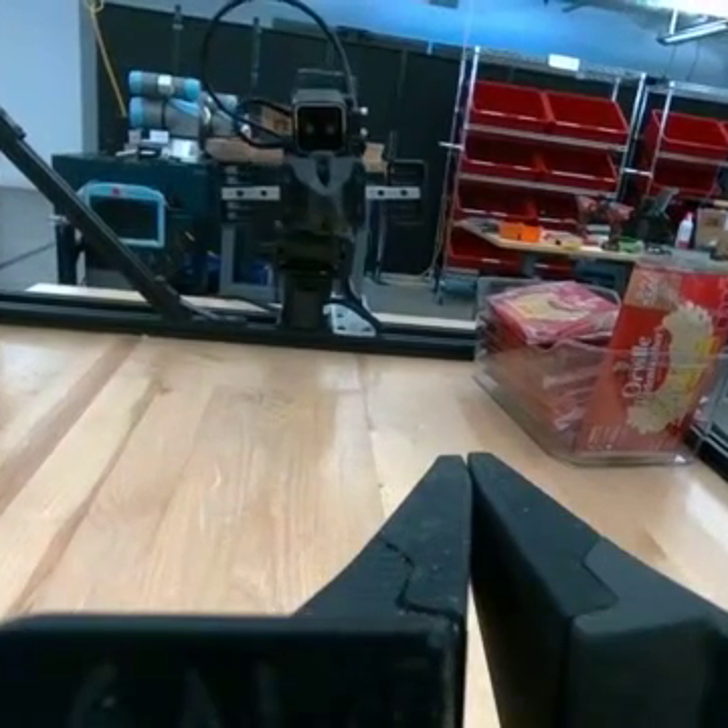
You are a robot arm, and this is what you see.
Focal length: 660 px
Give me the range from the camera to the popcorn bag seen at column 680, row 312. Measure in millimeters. 498 mm from the camera.
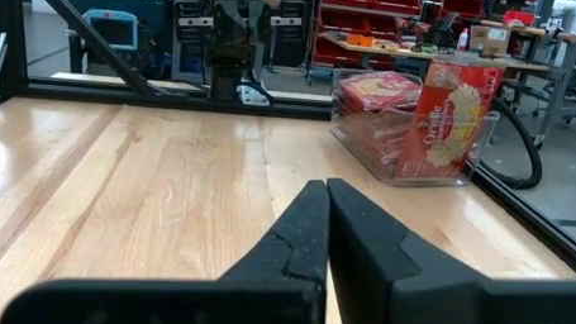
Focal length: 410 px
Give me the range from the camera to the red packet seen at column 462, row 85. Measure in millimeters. 496 mm from the camera.
